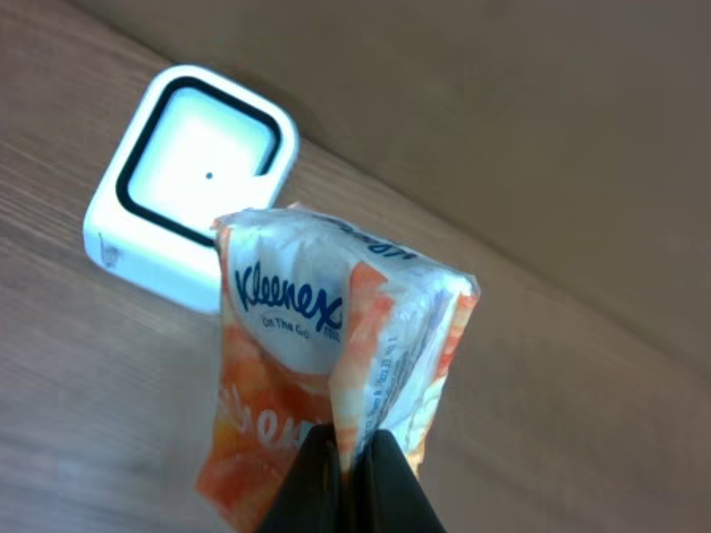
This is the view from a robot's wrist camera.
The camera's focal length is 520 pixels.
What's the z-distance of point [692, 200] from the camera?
~294 mm
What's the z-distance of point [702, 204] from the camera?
~293 mm
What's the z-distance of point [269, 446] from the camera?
~105 mm
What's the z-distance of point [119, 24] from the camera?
~374 mm
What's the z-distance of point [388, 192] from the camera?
~406 mm
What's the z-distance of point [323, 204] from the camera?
~385 mm
